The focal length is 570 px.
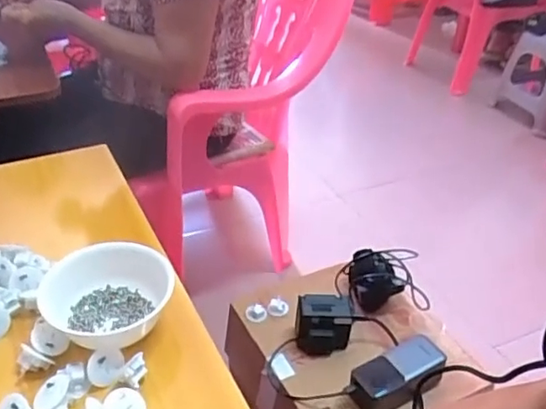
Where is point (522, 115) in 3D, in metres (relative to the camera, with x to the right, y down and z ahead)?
(0.834, -0.299, 1.958)

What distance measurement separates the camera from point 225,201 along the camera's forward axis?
5.020 feet

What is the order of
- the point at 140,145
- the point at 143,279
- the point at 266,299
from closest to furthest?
the point at 143,279 → the point at 266,299 → the point at 140,145

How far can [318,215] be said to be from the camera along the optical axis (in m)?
1.591

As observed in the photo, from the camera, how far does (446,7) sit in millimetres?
2368

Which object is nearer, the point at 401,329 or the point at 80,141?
the point at 401,329

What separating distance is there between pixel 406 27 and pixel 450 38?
1.060 ft

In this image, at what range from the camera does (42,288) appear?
1.763 feet

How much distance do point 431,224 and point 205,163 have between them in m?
0.935

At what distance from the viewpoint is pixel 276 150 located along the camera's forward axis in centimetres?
117.5

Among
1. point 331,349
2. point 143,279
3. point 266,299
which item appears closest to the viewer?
point 143,279

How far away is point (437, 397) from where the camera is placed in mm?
772

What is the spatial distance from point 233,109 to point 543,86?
1389mm

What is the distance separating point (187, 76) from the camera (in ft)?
3.080

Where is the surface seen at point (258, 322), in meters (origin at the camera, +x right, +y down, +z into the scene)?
(-0.023, 0.185, 0.892)

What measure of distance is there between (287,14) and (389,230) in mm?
759

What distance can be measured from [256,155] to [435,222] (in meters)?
0.801

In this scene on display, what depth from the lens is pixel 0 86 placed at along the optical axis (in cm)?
88.2

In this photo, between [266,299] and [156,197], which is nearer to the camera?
[266,299]

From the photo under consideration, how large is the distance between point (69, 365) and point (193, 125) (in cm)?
53.1

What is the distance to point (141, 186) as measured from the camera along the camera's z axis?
3.329 ft

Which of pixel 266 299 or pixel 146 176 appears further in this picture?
pixel 146 176

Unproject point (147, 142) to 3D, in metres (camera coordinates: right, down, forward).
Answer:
(-0.225, -0.111, 1.013)
